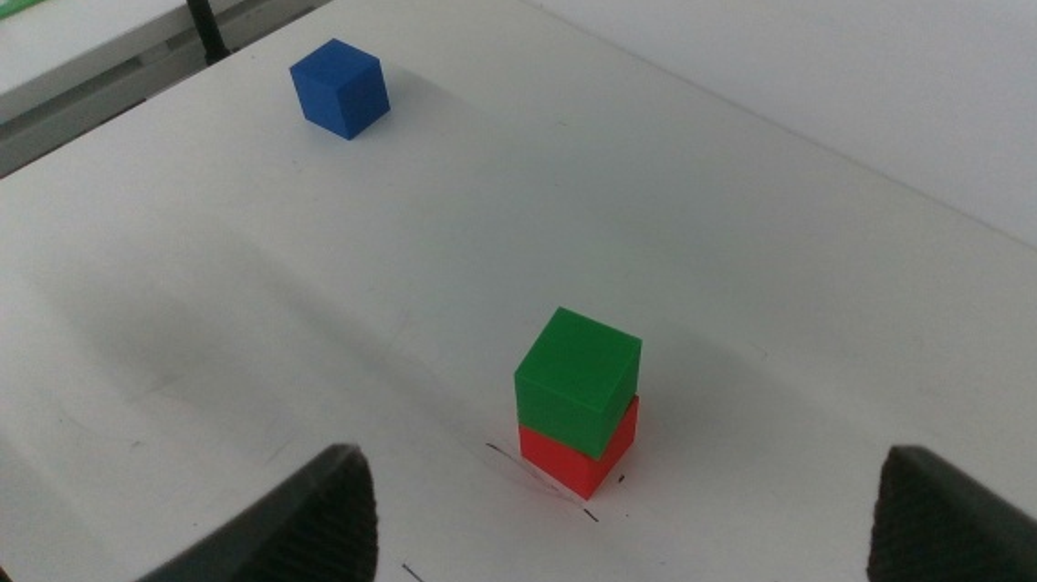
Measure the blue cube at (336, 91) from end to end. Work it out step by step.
True span ≈ 7.8 cm
Edge pixels: (303, 114), (379, 63)
Span in pixels = √((379 − 303)² + (114 − 63)²) = 92 px
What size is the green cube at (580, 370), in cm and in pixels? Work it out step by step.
True span ≈ 6.8 cm
Edge pixels: (549, 437), (602, 325)
Span in pixels = √((602 − 549)² + (437 − 325)²) = 124 px
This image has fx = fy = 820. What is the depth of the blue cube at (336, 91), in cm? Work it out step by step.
Depth = focal length × true span / span in pixels = 820 × 7.8 / 92 = 69.5 cm
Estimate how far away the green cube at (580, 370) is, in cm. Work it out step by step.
Depth = focal length × true span / span in pixels = 820 × 6.8 / 124 = 45.0 cm
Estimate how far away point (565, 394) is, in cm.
40.9
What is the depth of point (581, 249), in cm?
60.2
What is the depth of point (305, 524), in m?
0.09
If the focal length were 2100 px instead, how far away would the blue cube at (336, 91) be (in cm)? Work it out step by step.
Depth = focal length × true span / span in pixels = 2100 × 7.8 / 92 = 178.0 cm
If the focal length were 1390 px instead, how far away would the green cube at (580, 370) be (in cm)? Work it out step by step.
Depth = focal length × true span / span in pixels = 1390 × 6.8 / 124 = 76.2 cm
